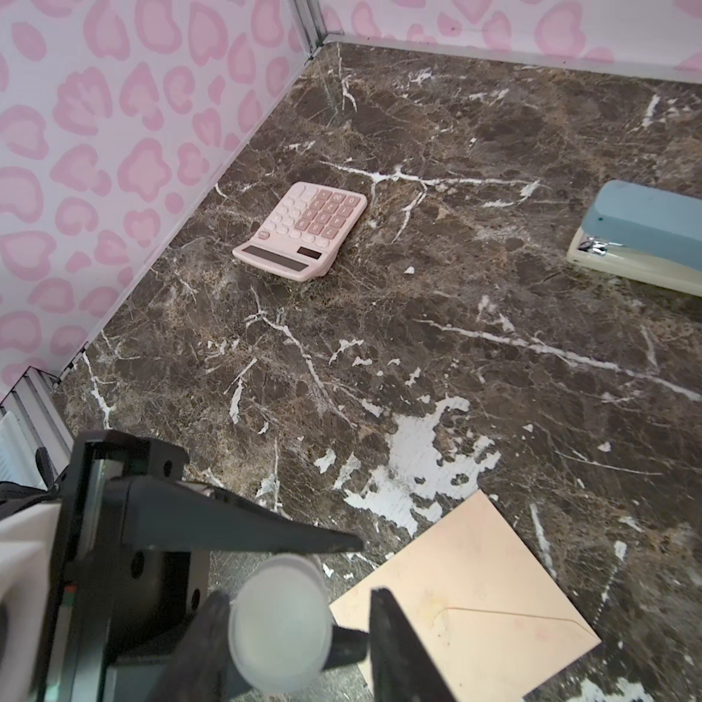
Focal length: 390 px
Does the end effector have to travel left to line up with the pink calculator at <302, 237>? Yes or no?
no

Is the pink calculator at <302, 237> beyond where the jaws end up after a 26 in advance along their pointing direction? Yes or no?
no

